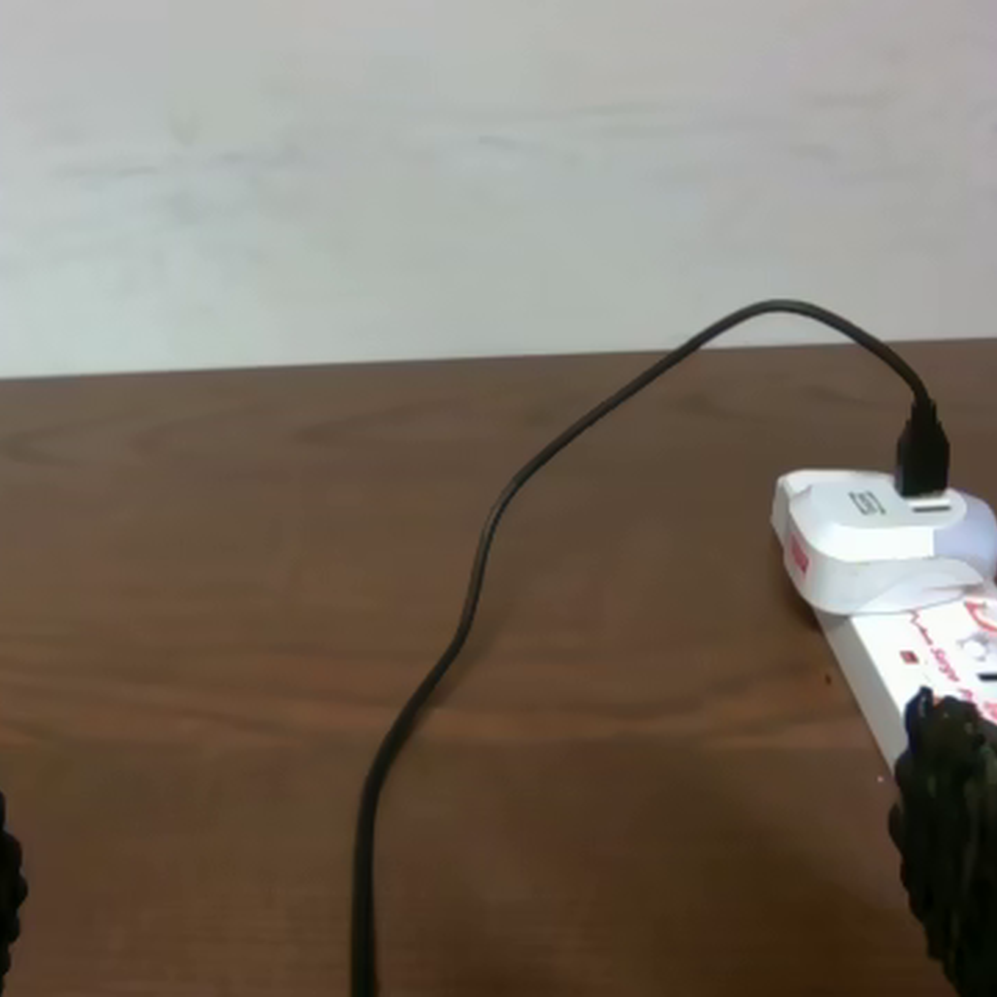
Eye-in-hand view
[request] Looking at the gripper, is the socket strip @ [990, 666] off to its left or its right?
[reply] right
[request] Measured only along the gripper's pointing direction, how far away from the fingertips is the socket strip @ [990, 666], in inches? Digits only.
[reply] 7.0
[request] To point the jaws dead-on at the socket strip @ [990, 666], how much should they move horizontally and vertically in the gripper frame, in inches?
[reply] right 7.4 and down 4.1
